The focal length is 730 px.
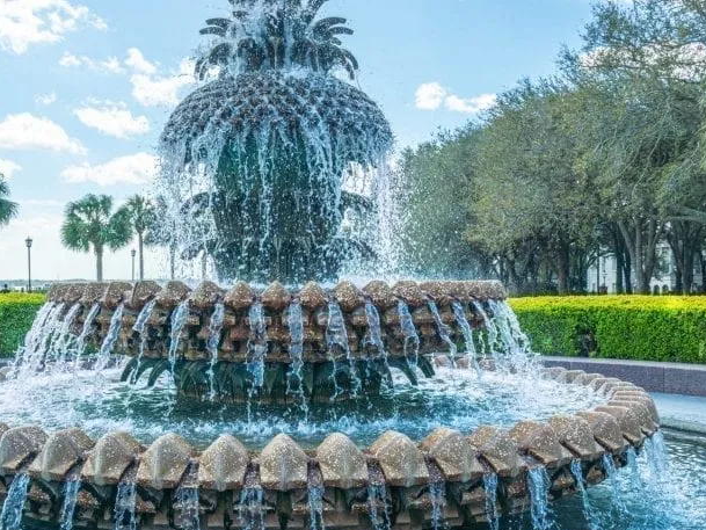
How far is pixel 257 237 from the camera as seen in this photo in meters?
6.39

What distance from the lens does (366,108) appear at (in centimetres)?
633

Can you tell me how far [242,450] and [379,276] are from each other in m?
3.44

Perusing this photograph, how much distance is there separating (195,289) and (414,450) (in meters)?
1.88

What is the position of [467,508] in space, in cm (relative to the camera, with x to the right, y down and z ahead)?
(62, 132, 398)

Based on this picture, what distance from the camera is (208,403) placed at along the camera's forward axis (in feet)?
18.5

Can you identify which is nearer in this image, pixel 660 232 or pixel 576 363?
pixel 576 363

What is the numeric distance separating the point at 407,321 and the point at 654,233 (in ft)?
97.9

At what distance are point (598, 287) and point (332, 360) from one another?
58406mm

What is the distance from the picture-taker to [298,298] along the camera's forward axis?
477 centimetres

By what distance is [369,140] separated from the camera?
6359 mm

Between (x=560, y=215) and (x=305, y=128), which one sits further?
(x=560, y=215)

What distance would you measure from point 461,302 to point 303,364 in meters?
1.23

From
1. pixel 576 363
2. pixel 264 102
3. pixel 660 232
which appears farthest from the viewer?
pixel 660 232

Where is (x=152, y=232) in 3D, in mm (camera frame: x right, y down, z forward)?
(-2692, -436, 9598)

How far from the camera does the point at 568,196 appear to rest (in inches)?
1067

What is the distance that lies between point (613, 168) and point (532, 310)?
37.3 feet

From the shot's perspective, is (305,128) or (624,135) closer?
(305,128)

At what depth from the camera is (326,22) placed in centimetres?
690

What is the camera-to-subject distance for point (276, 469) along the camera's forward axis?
3.66 m

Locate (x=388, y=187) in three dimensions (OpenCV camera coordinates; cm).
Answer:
(34, -75, 712)

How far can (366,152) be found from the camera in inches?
253

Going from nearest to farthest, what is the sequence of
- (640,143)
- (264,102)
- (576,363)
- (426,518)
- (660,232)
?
(426,518), (264,102), (576,363), (640,143), (660,232)
